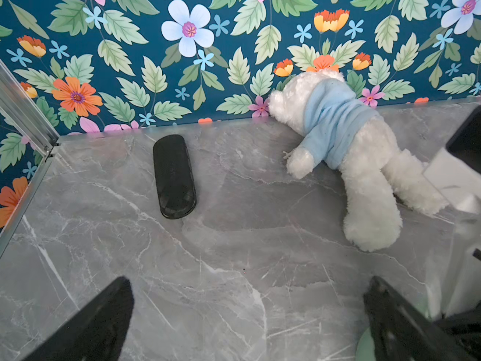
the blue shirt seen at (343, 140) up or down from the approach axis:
down
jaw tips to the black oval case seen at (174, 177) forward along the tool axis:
11.0 inches
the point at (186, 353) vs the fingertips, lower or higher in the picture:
lower
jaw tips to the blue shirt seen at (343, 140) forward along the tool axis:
10.7 inches
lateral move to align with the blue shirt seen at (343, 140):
right by 5.4 inches
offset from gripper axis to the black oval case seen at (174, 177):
left by 5.0 inches and down by 5.3 inches
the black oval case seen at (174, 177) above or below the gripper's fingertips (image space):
above
